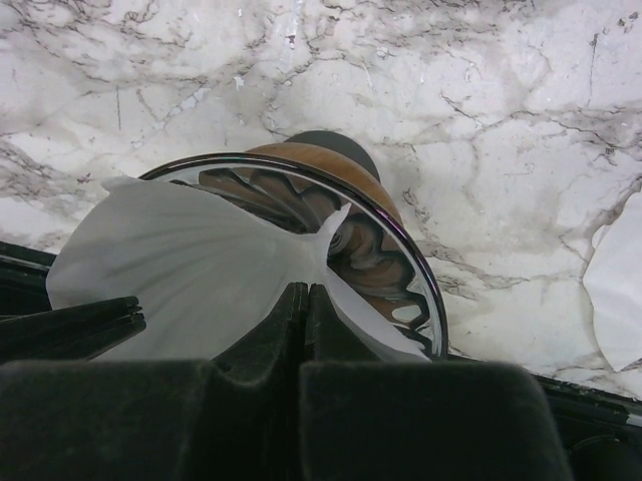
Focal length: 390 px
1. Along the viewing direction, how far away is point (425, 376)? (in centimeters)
Its depth is about 3.2 centimeters.
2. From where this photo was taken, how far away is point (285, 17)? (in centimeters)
I'd say 26.0 centimeters.
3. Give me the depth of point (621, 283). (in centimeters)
Depth: 29.0 centimeters.
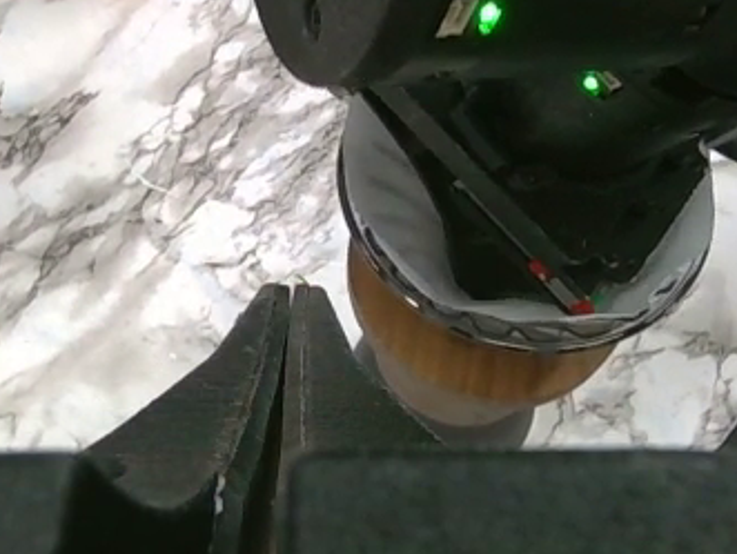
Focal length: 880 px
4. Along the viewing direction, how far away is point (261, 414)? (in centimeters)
Its depth is about 9.2 centimeters.
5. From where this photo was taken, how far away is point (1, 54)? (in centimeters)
I'd say 51.0 centimeters.
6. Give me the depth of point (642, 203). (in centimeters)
Depth: 22.5 centimeters.
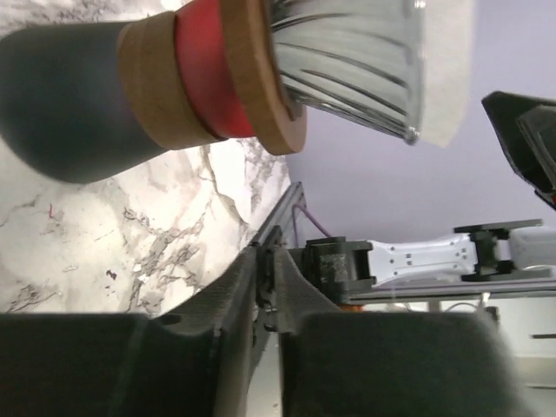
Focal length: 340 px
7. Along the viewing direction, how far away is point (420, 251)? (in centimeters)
Its depth is about 49.2 centimeters.
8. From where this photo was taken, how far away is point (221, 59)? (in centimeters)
I'd say 13.8 centimeters.
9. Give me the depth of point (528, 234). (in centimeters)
Depth: 48.1 centimeters.
